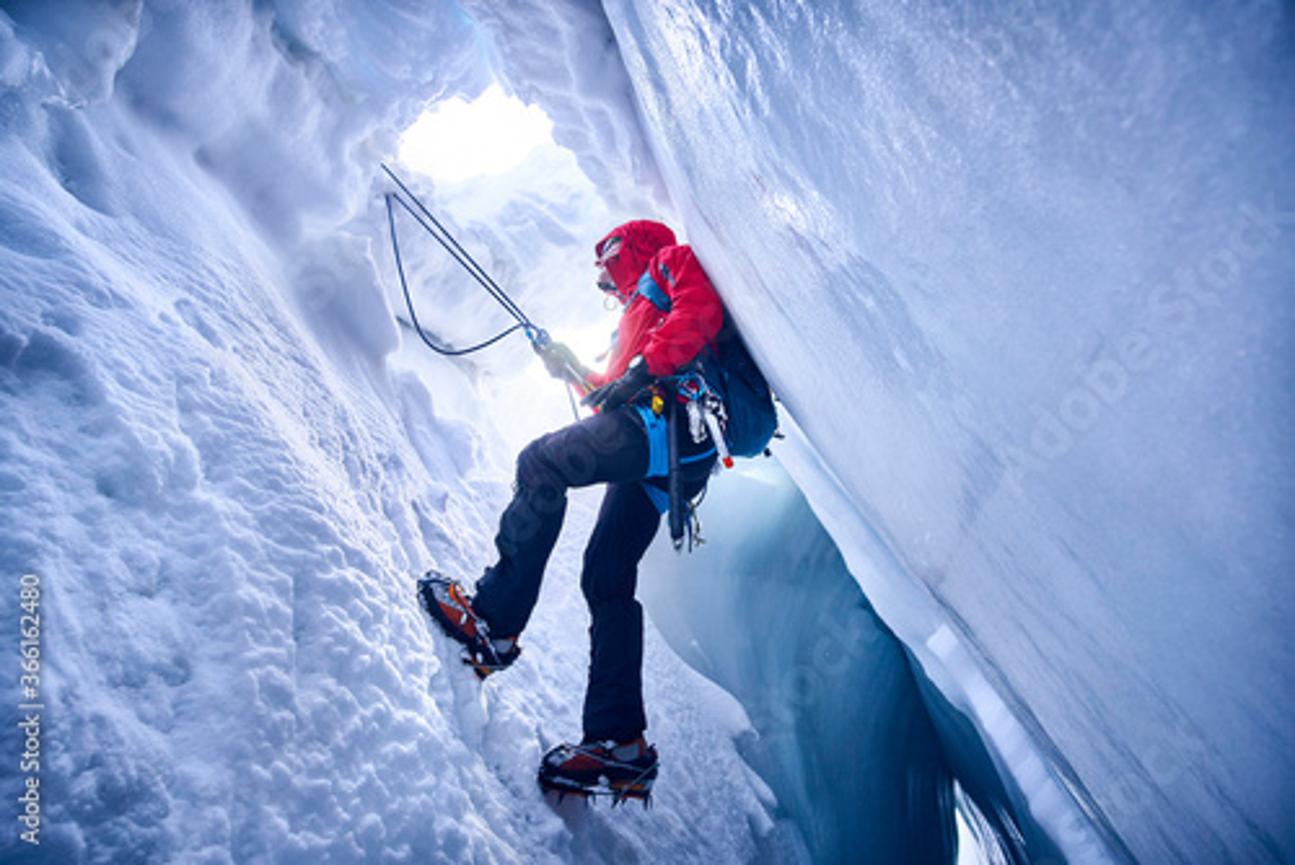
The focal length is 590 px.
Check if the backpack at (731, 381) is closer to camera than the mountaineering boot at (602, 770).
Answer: nope
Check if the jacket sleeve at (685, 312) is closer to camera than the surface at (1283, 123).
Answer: nope
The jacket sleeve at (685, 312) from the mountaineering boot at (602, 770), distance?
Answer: about 119.7 cm
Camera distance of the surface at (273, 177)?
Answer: about 202.9 cm
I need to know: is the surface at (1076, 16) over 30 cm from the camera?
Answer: yep
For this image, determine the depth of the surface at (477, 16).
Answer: about 249.8 cm
